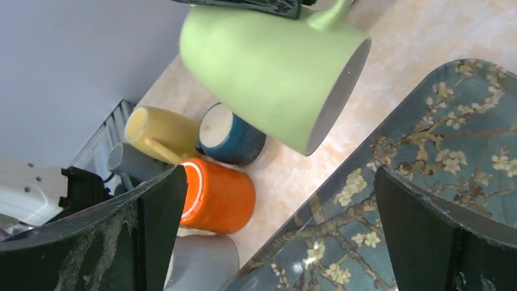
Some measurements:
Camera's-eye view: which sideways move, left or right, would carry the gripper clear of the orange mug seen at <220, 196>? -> Right.
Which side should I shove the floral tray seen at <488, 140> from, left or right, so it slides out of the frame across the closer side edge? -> Left.
